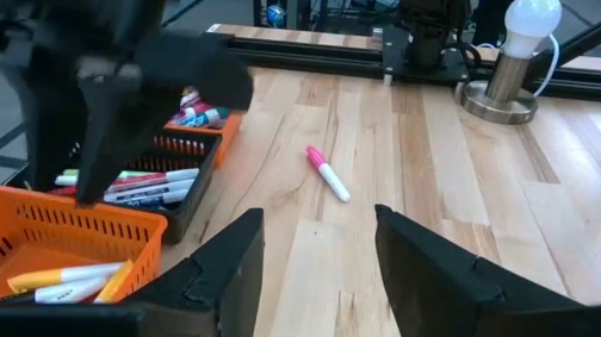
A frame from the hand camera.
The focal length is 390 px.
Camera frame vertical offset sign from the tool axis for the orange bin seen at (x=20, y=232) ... down
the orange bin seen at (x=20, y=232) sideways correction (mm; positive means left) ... 231
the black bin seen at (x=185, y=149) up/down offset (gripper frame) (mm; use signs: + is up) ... -65
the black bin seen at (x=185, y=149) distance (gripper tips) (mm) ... 297
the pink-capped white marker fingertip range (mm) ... 313
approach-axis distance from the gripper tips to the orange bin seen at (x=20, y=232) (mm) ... 179
